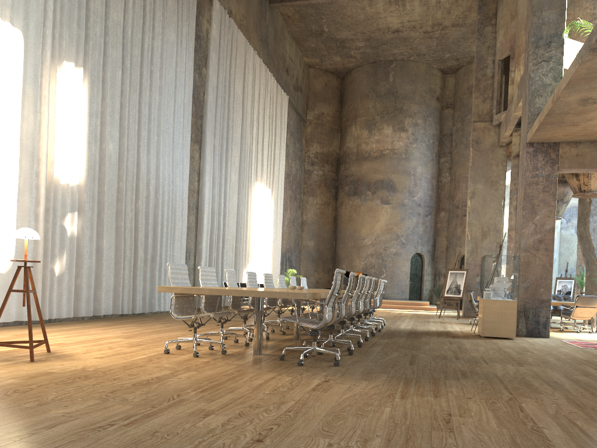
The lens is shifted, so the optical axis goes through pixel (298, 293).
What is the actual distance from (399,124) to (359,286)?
19016 mm

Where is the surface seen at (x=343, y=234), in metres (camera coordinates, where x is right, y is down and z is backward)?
(2.25, -2.94, -25.48)

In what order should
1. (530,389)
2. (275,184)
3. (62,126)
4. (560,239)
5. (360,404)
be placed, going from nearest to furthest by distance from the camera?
(360,404) → (530,389) → (62,126) → (275,184) → (560,239)

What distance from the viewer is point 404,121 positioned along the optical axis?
2403 centimetres

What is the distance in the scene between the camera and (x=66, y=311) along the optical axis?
8.90 meters

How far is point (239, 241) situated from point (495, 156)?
885 centimetres

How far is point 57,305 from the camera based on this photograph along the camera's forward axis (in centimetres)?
871

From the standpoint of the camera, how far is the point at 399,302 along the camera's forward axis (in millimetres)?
21856

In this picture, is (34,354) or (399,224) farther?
(399,224)

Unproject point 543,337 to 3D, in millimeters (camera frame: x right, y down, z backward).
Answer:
(4835, 872, -10129)

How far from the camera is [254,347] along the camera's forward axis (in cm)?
600

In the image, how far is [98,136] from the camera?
9467 millimetres

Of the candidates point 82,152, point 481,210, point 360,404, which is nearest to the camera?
point 360,404

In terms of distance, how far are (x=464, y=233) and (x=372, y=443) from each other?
22.8 metres

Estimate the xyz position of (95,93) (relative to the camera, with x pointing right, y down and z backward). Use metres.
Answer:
(-3.72, -3.66, -9.41)

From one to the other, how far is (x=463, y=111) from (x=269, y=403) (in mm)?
24104

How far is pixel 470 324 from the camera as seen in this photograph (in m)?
13.4

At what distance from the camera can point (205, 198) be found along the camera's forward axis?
1407 cm

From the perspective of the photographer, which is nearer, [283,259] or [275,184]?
[275,184]

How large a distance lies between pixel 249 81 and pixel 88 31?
8.38m

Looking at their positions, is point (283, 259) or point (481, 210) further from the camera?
point (283, 259)

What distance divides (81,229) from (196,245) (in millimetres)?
5012

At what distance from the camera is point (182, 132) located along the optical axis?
1272 centimetres
